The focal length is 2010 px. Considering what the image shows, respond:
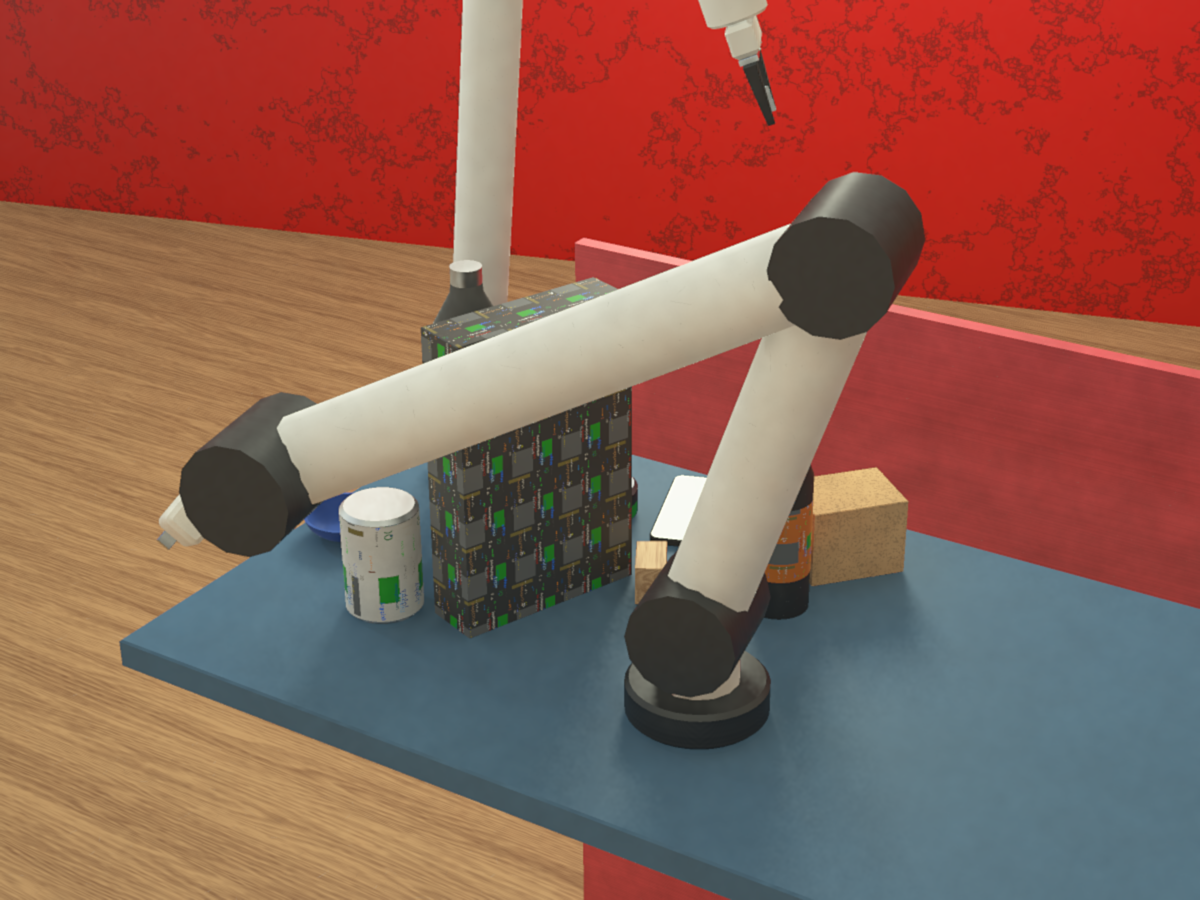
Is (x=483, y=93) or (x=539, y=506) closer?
(x=539, y=506)

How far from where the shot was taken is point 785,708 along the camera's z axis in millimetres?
1754

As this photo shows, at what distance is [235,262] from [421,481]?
3.232 metres

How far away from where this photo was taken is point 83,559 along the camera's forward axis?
12.616ft

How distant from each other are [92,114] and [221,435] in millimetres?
4140

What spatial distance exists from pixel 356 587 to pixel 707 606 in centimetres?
38.7

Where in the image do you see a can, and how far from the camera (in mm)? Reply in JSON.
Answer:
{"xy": [382, 555], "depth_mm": 1848}

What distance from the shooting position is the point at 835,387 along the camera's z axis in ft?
5.096

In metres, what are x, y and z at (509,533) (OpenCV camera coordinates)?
(-0.083, 0.076, 1.843)

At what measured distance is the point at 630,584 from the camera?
1947 mm

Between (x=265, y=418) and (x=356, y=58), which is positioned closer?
(x=265, y=418)

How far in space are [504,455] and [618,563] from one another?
0.203 meters

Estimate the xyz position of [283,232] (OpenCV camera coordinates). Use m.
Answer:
(-0.856, -0.588, 5.439)

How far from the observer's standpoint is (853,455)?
2320mm

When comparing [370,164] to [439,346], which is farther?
[370,164]

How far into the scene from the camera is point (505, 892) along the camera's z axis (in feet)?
9.682

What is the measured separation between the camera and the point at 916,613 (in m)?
1.895

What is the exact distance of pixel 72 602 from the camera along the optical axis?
370.2 cm
